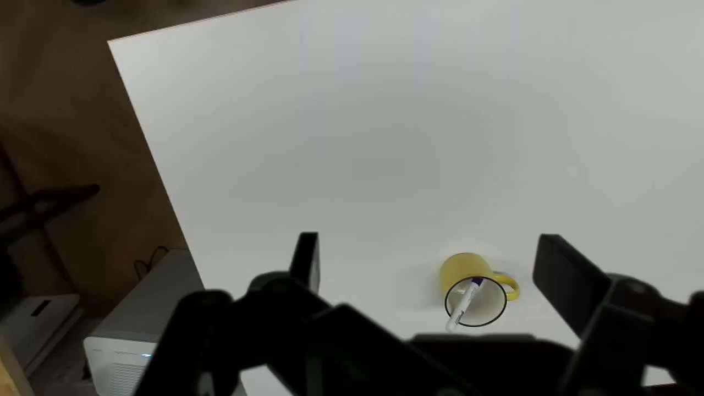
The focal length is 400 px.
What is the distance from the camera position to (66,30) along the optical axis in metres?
1.444

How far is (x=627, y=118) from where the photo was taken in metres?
0.596

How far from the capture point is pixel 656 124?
0.597m

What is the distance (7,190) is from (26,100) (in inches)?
16.59

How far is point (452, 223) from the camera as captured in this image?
672 millimetres

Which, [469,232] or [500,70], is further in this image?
[469,232]

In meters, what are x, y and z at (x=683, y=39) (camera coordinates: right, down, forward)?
(0.451, -0.220, 0.554)

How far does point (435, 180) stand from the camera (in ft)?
2.114

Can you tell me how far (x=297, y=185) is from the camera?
657 millimetres

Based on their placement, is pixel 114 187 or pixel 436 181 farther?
pixel 114 187

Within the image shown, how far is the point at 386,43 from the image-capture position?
56.9 centimetres

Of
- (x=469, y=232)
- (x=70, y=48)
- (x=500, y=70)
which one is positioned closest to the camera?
(x=500, y=70)

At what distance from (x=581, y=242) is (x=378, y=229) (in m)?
0.339

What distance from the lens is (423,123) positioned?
61.0 centimetres

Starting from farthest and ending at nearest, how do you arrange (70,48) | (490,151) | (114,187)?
(114,187) → (70,48) → (490,151)

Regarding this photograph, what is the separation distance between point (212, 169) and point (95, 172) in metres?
1.293

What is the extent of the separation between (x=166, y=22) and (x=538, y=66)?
1315mm

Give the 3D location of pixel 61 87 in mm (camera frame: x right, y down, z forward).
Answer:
(-1106, -425, 1526)

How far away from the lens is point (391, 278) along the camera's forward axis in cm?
71.7

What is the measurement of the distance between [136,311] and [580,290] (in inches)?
61.52

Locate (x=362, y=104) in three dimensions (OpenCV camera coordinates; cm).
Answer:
(1.2, -14.2, 60.3)

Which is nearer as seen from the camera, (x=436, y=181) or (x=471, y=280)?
(x=436, y=181)

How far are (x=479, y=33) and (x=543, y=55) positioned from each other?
0.097m
